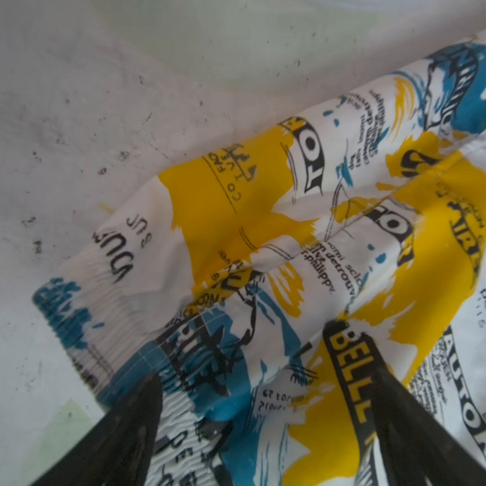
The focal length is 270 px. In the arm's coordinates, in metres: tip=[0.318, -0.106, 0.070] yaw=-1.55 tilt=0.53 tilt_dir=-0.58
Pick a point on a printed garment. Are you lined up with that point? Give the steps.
Printed garment: at (442, 215)
Where the gripper would land: (256, 373)
Error right in the image ≈ 0.092 m
Error up in the image ≈ 0.058 m
Image right, in the arm's axes = (cos(yaw), sin(yaw)) = (cos(-1.55), sin(-1.55)) = (0.021, -1.000)
Image up, in the arm's axes = (-sin(yaw), cos(yaw)) = (1.000, 0.021)
Move = error right · image right + error up · image up = 0.092 · (0.021, -1.000) + 0.058 · (1.000, 0.021) = (0.060, -0.091) m
New position = tip + move = (0.318, -0.106) + (0.060, -0.091) = (0.378, -0.197) m
Distance to move = √(0.060² + (-0.091)²) = 0.109 m
Lined up (within 0.02 m)? 0.109 ≥ 0.02, so no
